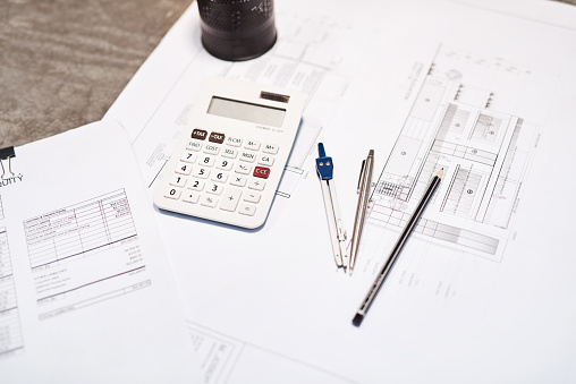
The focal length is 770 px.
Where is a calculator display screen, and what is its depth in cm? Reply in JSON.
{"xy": [246, 111], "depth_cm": 75.5}
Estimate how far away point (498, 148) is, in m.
0.74
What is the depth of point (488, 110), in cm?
77.5
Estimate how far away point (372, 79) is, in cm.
80.8
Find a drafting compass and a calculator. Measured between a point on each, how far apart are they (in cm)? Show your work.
Drafting compass: at (331, 206), depth: about 71.2 cm
Calculator: at (231, 152), depth: about 73.1 cm
Gap in the image plane: about 10.7 cm
Depth gap = 73.1 - 71.2 = 1.9 cm
Total distance = sqrt(gap in the image plane^2 + depth gap^2) = sqrt(10.7^2 + 1.9^2) = 10.9 cm
